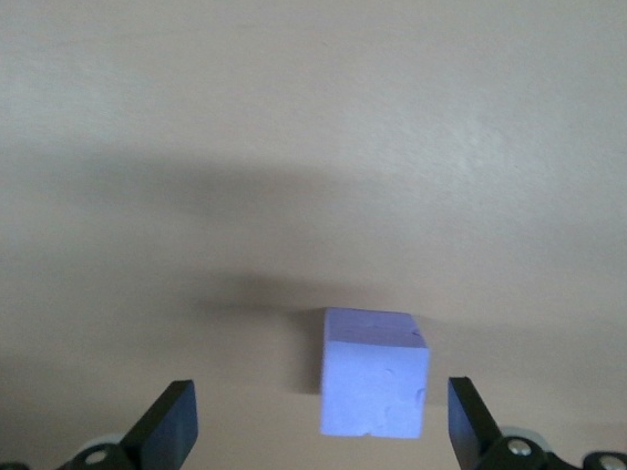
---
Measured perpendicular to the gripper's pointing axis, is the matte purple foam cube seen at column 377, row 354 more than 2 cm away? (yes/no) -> yes
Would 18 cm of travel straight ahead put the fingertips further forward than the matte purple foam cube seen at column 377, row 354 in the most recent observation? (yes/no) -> yes
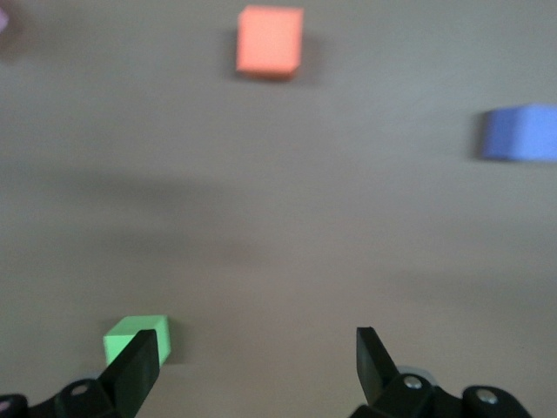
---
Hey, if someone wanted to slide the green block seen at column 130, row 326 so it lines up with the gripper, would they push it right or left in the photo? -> right
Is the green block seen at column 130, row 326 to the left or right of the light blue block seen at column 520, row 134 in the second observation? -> left
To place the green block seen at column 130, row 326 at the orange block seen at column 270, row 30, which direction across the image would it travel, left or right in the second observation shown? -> right
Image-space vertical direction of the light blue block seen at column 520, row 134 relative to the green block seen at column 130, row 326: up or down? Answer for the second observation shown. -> up
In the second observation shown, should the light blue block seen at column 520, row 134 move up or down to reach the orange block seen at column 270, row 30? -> up
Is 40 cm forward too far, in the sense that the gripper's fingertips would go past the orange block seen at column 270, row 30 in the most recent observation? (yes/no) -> yes
